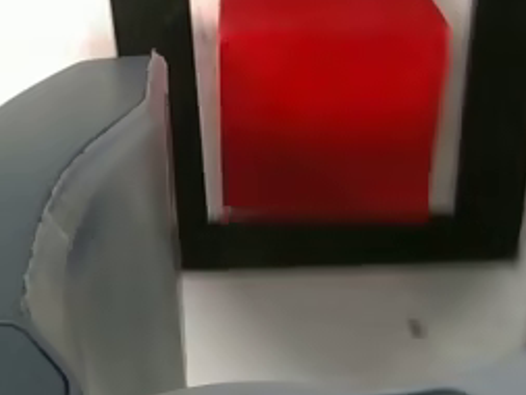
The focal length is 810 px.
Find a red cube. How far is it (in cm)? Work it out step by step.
Pixel: (331, 46)
Opposite edges: (219, 92), (441, 92)
Size in the image = 441 - 219 = 222 px
True size ~ 4.0 cm
Depth = focal length * true size / size in the image = 810 * 4.0 / 222 = 14.6 cm
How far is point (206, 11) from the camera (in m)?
0.183
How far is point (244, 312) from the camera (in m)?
0.224
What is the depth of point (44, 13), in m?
0.186
